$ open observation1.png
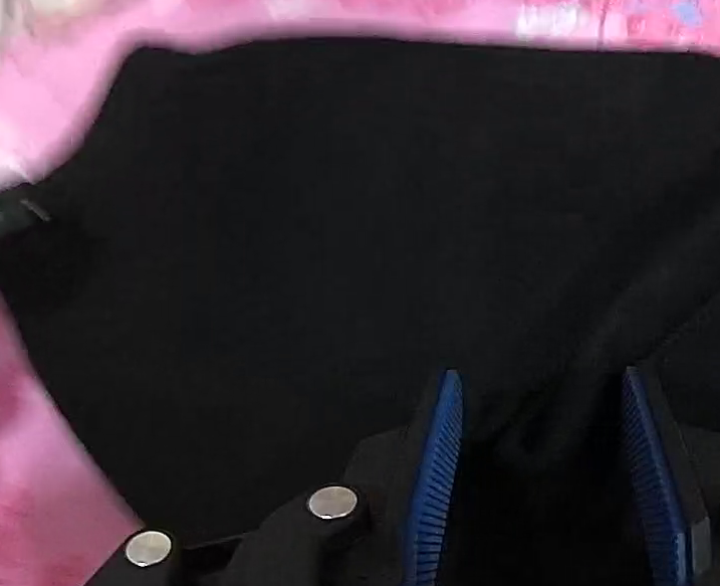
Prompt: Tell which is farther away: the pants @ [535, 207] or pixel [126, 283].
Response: pixel [126, 283]

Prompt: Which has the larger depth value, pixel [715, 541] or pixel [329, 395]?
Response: pixel [329, 395]

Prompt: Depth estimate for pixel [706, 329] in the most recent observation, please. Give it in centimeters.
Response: 12.8

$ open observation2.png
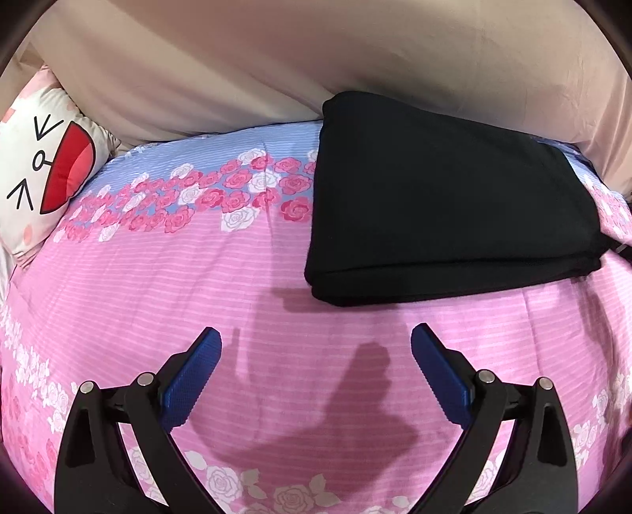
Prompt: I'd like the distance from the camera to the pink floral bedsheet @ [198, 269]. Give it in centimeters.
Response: 17.0

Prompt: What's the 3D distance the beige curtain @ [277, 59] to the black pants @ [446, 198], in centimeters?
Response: 23.4

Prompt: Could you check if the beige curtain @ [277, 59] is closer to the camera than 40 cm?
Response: yep

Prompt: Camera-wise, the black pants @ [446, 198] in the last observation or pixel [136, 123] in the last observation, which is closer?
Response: black pants @ [446, 198] in the last observation

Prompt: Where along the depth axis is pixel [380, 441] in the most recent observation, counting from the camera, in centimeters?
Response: 9.2

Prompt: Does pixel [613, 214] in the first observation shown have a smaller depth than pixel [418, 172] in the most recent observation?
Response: nope

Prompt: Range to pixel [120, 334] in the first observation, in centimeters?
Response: 20.8

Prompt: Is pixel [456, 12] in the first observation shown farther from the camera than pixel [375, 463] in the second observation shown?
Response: yep

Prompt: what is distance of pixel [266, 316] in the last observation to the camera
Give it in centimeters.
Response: 14.3

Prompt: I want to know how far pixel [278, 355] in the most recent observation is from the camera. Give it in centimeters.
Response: 12.7

